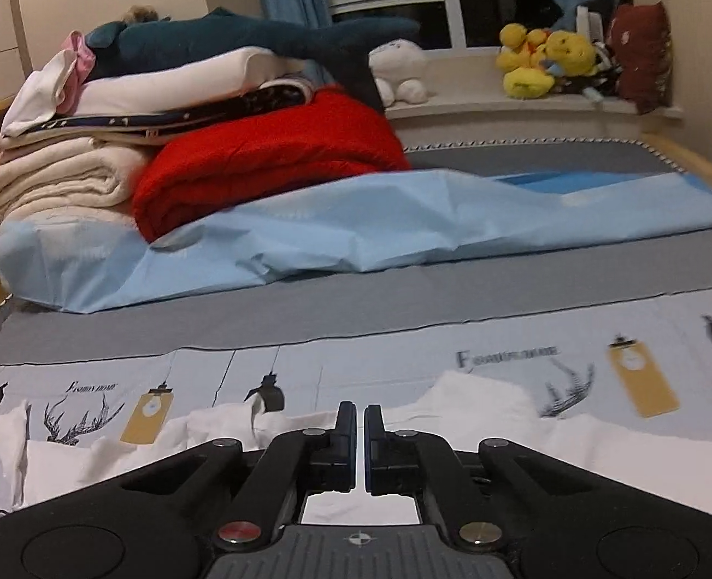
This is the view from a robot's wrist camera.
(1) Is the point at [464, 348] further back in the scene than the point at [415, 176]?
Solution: nope
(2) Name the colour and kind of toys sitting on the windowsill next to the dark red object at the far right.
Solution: Yellow plush toys
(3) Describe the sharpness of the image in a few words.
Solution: Slightly soft and grainy
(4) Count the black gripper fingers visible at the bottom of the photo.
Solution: There are two black gripper fingers.
